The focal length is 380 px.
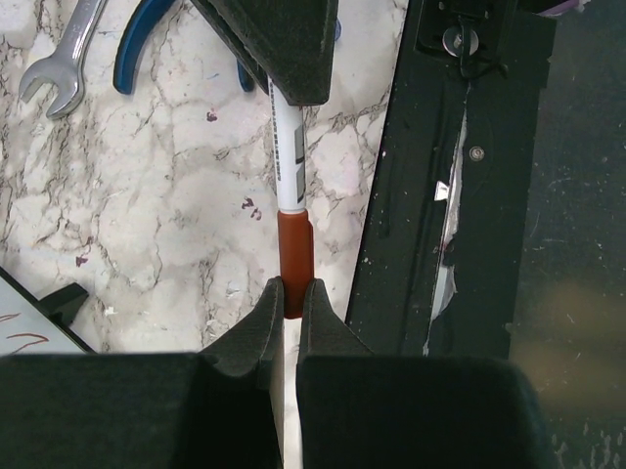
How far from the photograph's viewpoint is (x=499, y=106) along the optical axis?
314 mm

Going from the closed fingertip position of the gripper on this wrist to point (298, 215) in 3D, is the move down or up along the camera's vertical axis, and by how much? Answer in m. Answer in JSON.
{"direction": "up", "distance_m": 0.027}

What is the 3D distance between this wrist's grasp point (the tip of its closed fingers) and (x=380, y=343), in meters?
0.161

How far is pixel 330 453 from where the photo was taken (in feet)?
0.095

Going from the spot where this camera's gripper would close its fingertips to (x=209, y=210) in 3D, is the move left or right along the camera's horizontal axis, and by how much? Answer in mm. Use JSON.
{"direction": "left", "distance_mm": 77}

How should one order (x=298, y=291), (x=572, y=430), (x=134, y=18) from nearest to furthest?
1. (x=298, y=291)
2. (x=572, y=430)
3. (x=134, y=18)

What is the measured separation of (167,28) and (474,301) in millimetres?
337

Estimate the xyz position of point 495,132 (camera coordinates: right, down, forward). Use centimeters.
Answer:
(14.6, -8.7, 31.1)

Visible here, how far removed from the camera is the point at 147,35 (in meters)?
0.320

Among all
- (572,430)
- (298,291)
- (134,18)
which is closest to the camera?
(298,291)

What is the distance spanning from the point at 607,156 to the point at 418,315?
205 millimetres

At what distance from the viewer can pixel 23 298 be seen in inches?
10.39

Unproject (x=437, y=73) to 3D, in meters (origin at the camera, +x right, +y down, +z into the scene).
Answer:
(0.102, -0.139, 0.320)

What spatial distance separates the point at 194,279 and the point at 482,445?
0.284 m

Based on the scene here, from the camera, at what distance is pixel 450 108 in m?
0.315

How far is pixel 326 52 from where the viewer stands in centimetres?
10.8

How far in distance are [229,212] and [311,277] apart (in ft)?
0.580

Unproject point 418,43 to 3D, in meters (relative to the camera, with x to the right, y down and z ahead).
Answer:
(0.086, -0.165, 0.321)

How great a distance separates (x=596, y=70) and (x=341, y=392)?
0.403 meters

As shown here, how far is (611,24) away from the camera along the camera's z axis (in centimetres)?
32.7

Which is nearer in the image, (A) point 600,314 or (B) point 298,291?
(B) point 298,291

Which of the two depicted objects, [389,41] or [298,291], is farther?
[389,41]

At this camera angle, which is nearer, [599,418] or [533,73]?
[599,418]

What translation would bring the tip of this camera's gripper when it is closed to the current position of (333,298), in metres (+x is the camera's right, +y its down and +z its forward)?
(0.020, 0.026, 0.143)

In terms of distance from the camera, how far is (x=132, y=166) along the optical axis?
0.305 m

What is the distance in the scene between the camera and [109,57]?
1.044 ft

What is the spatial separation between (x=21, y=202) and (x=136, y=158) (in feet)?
0.314
